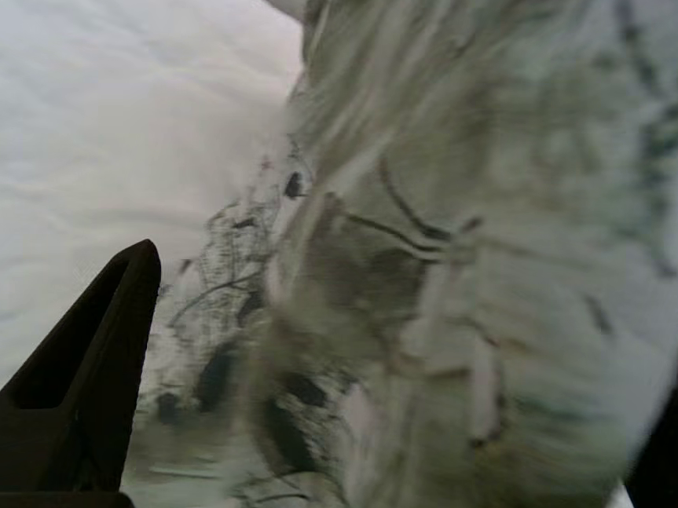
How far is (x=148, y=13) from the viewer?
0.562 m

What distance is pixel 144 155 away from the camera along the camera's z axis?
419 mm

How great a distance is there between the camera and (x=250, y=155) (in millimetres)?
444

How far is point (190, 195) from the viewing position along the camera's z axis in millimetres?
397

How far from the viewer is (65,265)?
0.336 meters

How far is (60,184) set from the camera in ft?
1.253

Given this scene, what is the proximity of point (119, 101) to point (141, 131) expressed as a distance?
0.157ft

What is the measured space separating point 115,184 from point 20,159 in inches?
3.14

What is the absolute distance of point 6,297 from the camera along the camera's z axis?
0.313 metres

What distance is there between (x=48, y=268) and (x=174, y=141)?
0.522 ft

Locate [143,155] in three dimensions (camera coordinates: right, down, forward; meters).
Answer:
(-0.163, -0.082, 0.417)

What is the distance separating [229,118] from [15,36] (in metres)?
0.232

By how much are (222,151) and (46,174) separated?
14.1 centimetres

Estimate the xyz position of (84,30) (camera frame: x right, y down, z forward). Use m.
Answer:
(-0.263, -0.232, 0.514)

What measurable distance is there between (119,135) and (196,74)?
12.0 centimetres

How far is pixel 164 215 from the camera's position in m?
0.375

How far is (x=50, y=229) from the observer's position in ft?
1.157

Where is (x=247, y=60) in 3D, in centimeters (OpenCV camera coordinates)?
(-9.9, -20.6, 54.4)
